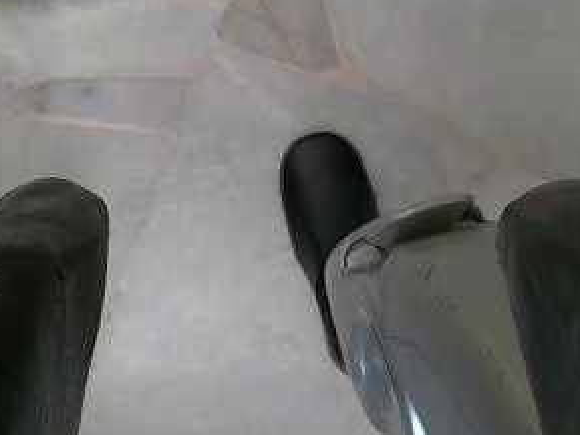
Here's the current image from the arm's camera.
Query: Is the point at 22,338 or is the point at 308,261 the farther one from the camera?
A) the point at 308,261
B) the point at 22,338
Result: A)
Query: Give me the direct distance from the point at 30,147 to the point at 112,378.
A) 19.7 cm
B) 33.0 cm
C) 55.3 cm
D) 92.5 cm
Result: A)
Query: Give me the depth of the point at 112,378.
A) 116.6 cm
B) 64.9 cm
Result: B)
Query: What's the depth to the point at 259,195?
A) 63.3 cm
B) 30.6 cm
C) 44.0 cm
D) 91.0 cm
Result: A)
